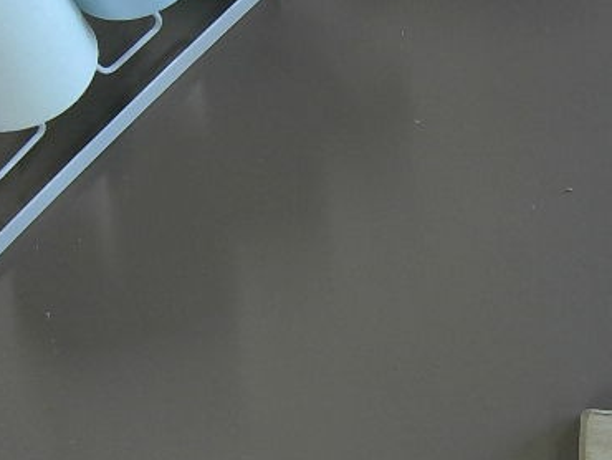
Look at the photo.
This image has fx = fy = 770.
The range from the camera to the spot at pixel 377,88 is 42.6 cm.
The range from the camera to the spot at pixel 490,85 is 41.7 cm.
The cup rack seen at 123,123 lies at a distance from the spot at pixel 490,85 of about 20.3 cm.
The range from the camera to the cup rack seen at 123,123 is 44.0 cm.
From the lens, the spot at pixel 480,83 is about 41.8 cm away.
